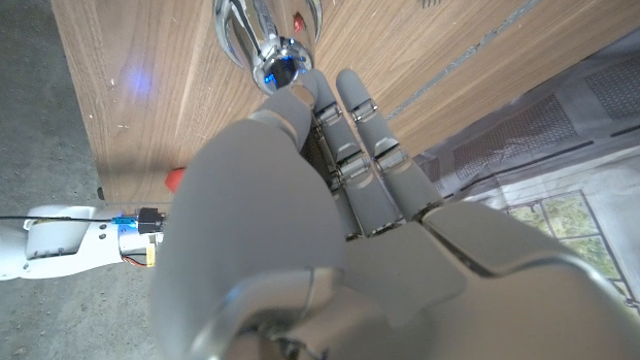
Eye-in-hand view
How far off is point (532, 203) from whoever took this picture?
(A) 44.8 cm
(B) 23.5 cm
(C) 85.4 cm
A
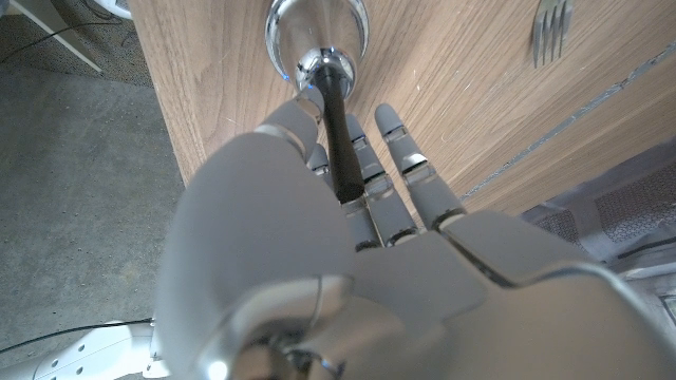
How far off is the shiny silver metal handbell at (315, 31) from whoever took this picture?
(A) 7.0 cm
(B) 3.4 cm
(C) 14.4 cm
C
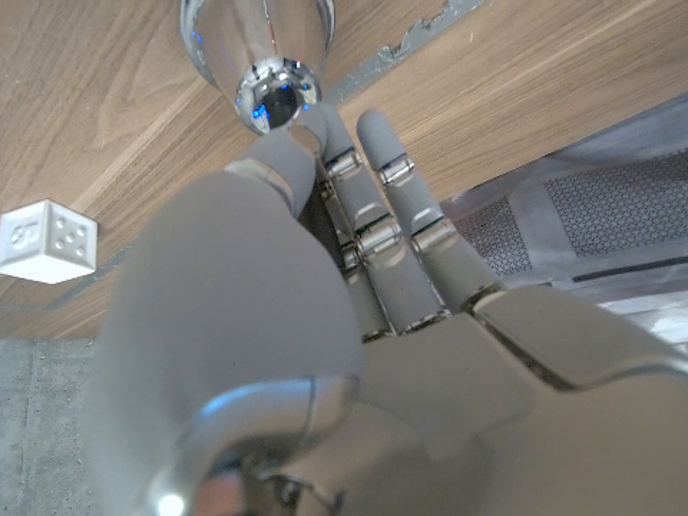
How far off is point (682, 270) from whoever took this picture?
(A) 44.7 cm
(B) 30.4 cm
B
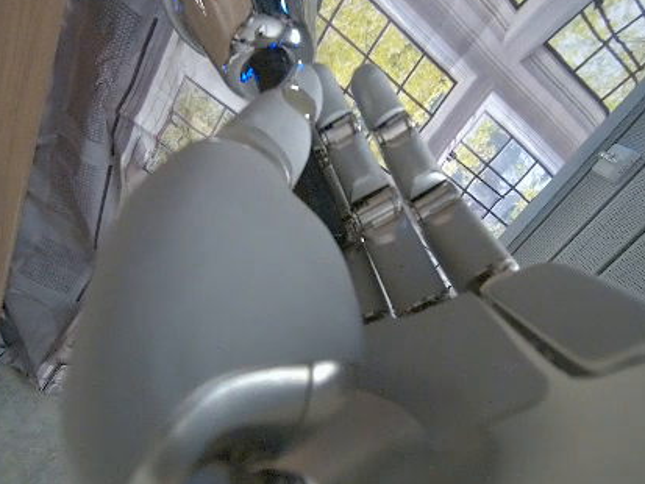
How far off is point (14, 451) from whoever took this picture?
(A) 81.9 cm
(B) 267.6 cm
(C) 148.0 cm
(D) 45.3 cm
A
